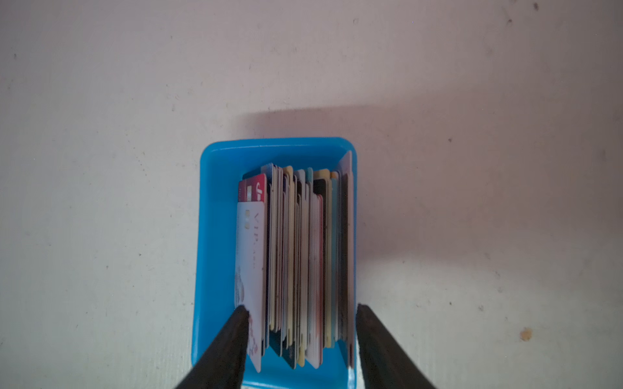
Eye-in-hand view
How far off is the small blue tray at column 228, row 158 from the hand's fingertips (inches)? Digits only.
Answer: 3.7
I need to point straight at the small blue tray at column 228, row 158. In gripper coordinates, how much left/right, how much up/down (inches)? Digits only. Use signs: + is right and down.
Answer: -1.7, -1.7
